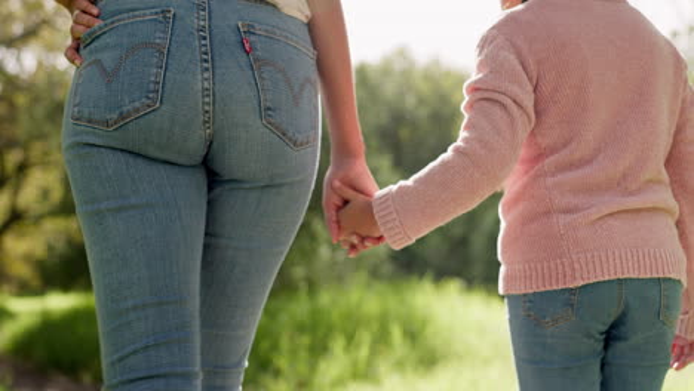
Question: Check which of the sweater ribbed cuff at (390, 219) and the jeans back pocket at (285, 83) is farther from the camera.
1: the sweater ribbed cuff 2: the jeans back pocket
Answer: 1

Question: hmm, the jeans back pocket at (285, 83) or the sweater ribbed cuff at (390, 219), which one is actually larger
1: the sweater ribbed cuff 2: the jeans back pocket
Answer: 2

